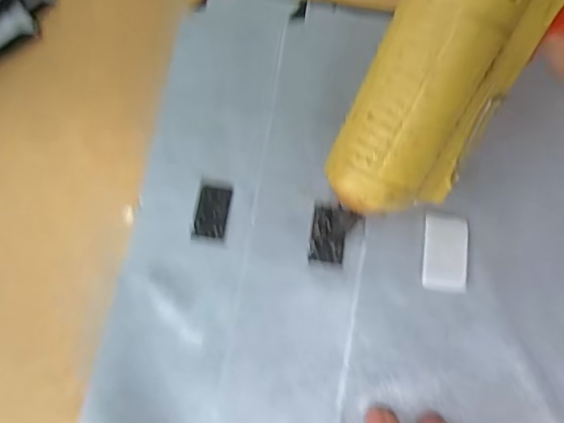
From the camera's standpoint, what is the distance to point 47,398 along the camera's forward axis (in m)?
0.199

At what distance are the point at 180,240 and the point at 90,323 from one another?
5.2 centimetres

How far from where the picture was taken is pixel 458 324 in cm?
20.7

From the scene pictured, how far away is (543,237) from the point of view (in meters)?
0.216

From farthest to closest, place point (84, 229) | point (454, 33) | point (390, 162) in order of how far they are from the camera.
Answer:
1. point (84, 229)
2. point (390, 162)
3. point (454, 33)

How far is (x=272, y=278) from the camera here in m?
0.216

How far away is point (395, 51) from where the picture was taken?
0.166 m

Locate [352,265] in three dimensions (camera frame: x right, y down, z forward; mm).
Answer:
(32, 24, 214)

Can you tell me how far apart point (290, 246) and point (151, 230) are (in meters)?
0.065

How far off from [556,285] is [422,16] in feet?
0.433

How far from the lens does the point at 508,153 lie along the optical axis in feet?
0.749

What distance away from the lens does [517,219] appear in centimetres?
22.0

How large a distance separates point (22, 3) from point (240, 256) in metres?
0.180

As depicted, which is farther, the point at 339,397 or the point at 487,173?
the point at 487,173

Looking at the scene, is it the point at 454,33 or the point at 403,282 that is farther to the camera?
the point at 403,282

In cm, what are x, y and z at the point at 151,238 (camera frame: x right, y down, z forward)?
(-6.1, 1.3, 22.1)

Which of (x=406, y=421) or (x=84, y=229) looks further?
(x=84, y=229)

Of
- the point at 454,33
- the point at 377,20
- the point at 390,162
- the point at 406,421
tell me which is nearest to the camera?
the point at 454,33

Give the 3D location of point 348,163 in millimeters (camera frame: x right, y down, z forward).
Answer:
(26, -18, 183)

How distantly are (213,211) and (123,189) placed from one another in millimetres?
45

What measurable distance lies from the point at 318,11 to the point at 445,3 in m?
0.112

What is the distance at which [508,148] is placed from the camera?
0.749 feet

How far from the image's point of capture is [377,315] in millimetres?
208
